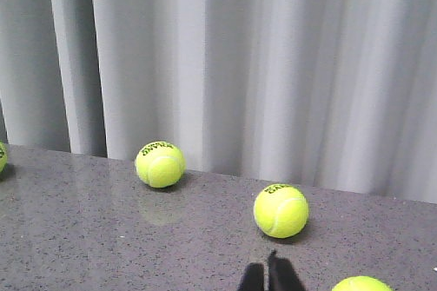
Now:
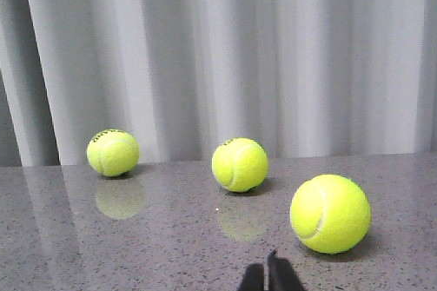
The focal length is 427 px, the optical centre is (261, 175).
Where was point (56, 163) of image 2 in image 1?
[103, 155]
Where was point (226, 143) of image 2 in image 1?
[270, 191]
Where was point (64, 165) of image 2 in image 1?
[111, 159]
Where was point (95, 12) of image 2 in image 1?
[157, 16]
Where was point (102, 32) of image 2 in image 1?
[162, 37]
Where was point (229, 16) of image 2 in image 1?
[292, 44]
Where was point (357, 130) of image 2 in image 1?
[401, 170]
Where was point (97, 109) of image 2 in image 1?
[148, 109]
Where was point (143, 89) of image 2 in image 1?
[196, 102]
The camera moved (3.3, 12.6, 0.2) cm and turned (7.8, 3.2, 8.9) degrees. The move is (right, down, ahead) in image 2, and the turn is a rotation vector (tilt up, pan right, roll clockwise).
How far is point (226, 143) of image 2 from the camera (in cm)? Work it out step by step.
Match in image 1: (270, 191)
Lens distortion: small
Corrected for the turn = (270, 191) rotated by (-7.8, -3.2, -8.9) degrees = (253, 250)
Shift in y = 250 - 143 = 107 px
Pixels from centre = 250 - 175 = 75 px
Depth = (focal length · move down - pixels from centre · move ahead) / shift = (427 · 12.6 - 75 · 0.2) / 107 = (5380.2 - 15) / 107 = 5365.2 / 107 = 50.1 cm
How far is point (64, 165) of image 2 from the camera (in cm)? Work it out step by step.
Match in image 1: (111, 159)
Lens distortion: small
Corrected for the turn = (111, 159) rotated by (-7.8, -3.2, -8.9) degrees = (86, 243)
Shift in y = 243 - 165 = 78 px
Pixels from centre = 243 - 175 = 68 px
Depth = (focal length · move down - pixels from centre · move ahead) / shift = (427 · 12.6 - 68 · 0.2) / 78 = (5380.2 - 13.6) / 78 = 5366.6 / 78 = 68.8 cm
